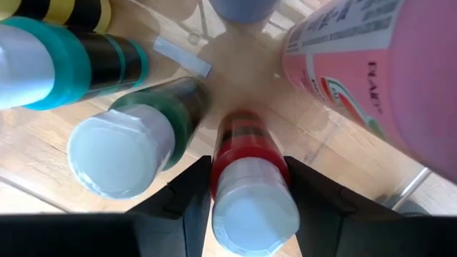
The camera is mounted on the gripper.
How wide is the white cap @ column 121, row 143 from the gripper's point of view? 23 millimeters.
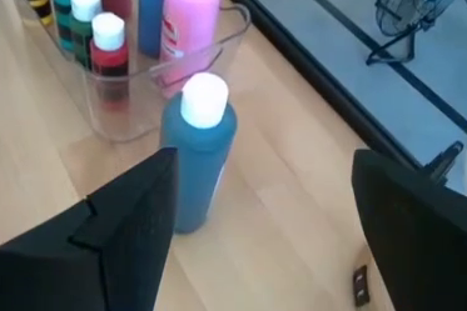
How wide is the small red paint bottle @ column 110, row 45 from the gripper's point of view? 31 millimeters.
